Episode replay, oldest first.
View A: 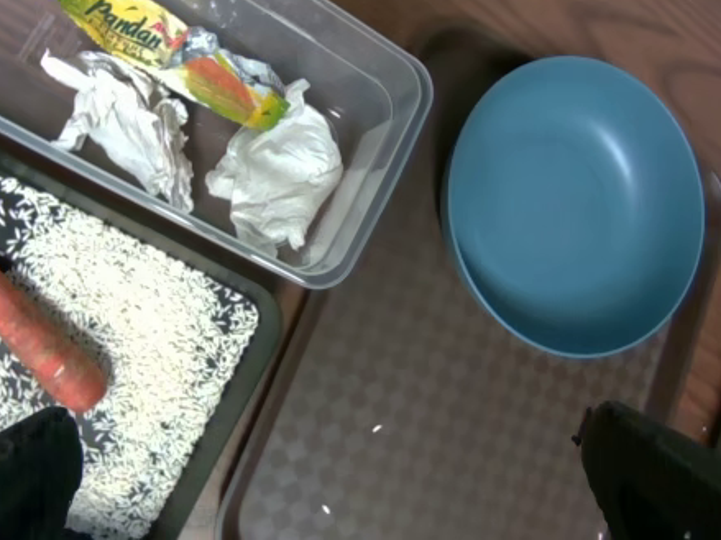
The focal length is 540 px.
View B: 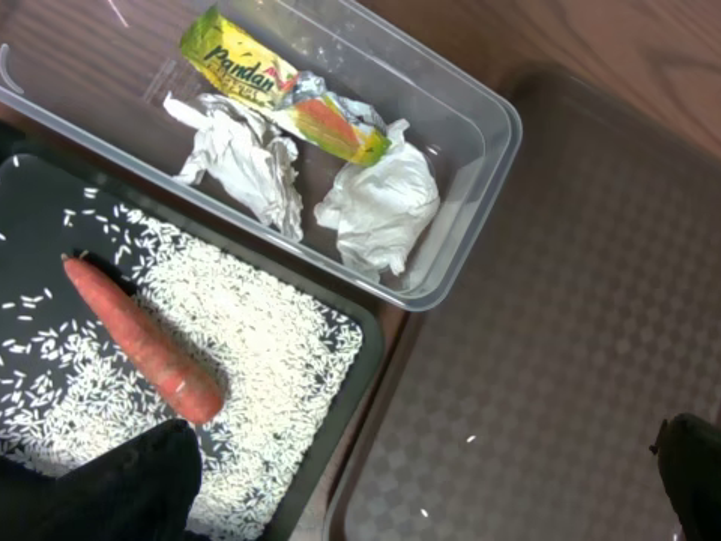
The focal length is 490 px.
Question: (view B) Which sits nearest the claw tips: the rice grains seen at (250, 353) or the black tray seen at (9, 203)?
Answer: the rice grains

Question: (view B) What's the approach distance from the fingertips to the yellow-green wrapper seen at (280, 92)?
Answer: 0.261m

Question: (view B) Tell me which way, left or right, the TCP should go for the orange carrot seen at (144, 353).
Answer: left

